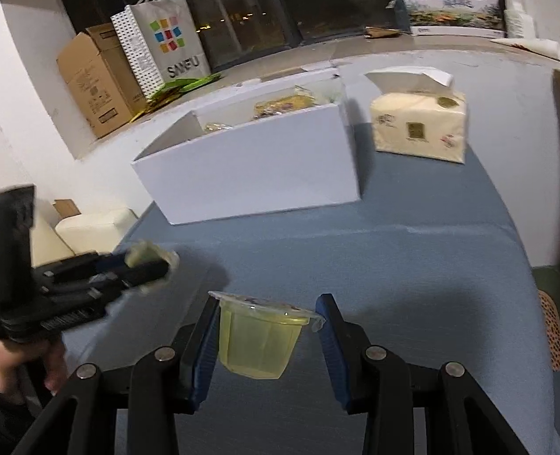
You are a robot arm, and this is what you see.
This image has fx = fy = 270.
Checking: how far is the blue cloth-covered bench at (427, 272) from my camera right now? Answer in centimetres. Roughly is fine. 21 cm.
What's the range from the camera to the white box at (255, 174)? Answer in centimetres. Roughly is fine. 30 cm.
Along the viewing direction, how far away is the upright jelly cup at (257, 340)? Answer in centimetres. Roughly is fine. 11 cm.
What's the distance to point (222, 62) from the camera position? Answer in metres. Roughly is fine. 0.96 m.
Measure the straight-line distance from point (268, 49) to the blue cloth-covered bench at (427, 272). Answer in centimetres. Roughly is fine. 100 cm.
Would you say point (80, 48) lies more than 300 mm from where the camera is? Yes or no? Yes.
